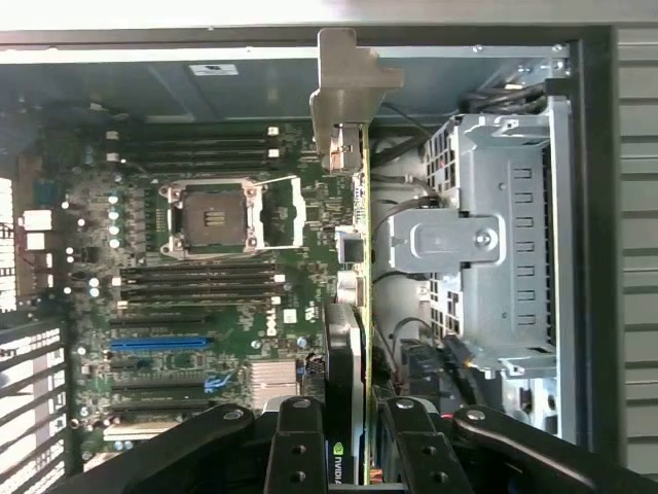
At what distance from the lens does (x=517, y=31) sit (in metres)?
0.244

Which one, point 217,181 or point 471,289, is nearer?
point 471,289

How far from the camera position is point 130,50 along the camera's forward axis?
236 mm

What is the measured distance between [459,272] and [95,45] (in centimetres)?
28.6

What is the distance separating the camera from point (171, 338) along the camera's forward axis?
1.256 feet

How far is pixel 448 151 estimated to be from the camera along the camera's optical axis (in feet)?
1.091

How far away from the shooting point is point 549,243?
12.31 inches

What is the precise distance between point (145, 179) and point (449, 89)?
283 mm

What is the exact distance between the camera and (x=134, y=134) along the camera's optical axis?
37.8 centimetres

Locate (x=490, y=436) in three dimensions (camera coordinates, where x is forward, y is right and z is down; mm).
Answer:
(92, 37, 42)

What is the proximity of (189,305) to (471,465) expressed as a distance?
325 millimetres

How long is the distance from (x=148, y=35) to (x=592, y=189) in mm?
281

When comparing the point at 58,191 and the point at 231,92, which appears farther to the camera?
the point at 58,191

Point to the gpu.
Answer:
(362, 206)

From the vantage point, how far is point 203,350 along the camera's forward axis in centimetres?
38.5

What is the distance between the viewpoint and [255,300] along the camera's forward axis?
0.385 meters

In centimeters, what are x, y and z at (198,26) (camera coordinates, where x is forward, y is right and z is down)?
(23.5, -7.6, -13.2)
